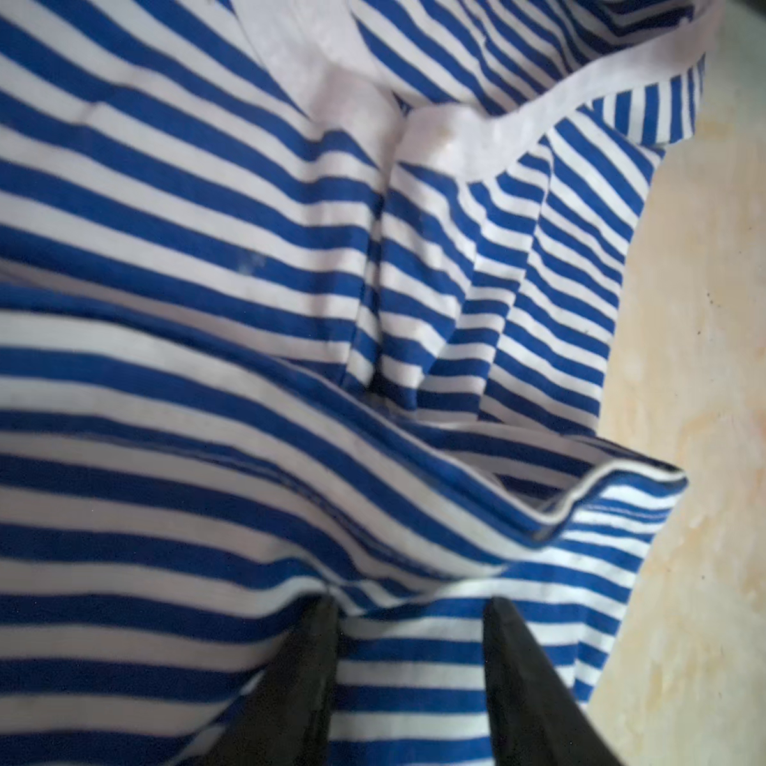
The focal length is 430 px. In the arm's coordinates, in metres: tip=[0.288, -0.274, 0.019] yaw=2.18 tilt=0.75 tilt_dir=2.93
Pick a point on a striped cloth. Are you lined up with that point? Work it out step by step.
Striped cloth: at (205, 264)
Where the gripper would land if it went straight down: (401, 621)
Gap right in the picture ≈ -0.039 m
Gap up in the picture ≈ 0.071 m
Picture right, in the arm's axes = (cos(yaw), sin(yaw)) = (cos(2.18), sin(2.18)) = (-0.572, 0.820)
Picture up, in the arm's axes = (-sin(yaw), cos(yaw)) = (-0.820, -0.572)
Move = gap right * picture right + gap up * picture up = -0.039 * (-0.572, 0.820) + 0.071 * (-0.820, -0.572) = (-0.036, -0.073) m
New position = tip + move = (0.288, -0.274) + (-0.036, -0.073) = (0.252, -0.347) m
Distance to move = sqrt((-0.036)^2 + (-0.073)^2) = 0.081 m
Lined up (within 0.02 m)? 0.081 >= 0.02, so no
